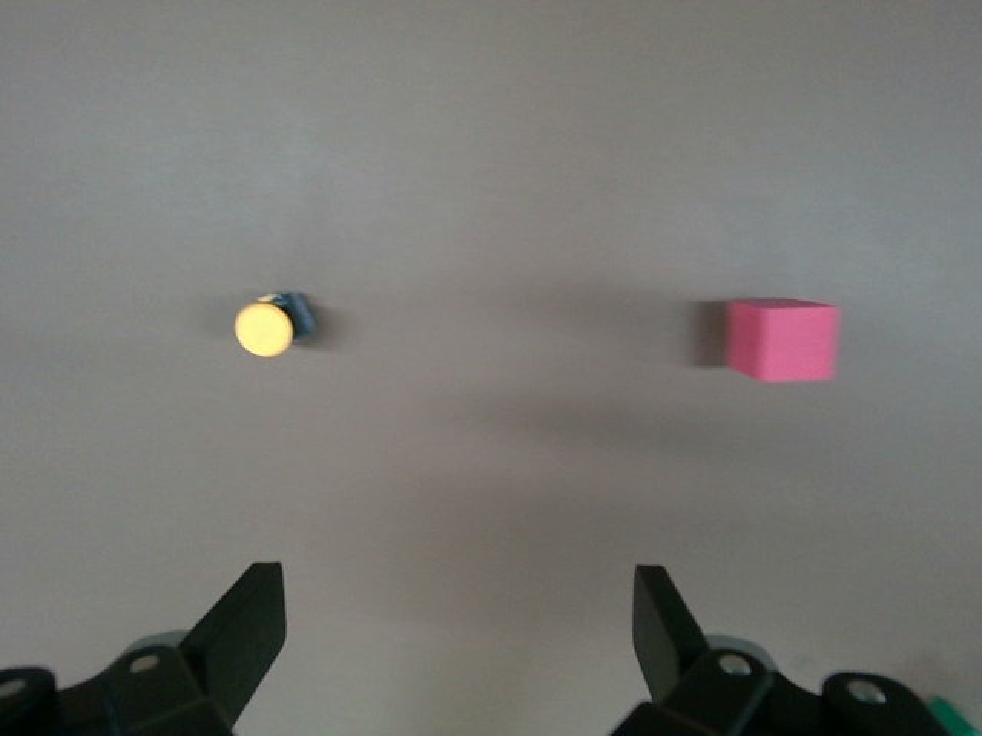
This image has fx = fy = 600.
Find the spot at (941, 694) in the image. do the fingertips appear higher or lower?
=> The fingertips are higher in the image.
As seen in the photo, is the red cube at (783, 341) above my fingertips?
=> Yes.
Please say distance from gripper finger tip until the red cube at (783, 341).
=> The fingertips are 0.397 m from the red cube at (783, 341).
